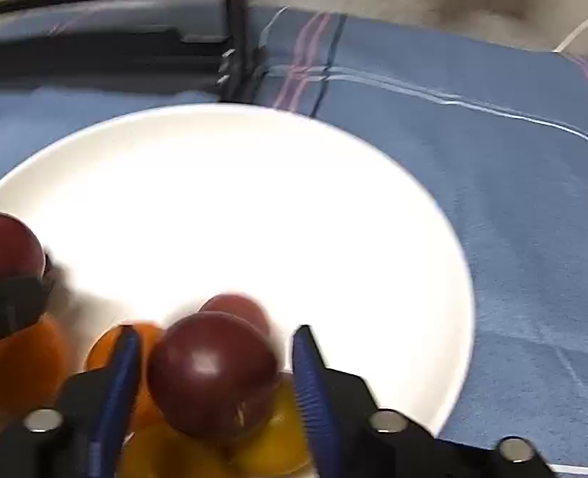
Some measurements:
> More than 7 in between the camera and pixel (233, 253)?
Yes.
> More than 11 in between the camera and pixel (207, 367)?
No.
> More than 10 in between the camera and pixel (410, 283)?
No.
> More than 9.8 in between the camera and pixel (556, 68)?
Yes.
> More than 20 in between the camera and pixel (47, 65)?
No.
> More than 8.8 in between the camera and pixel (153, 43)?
Yes.
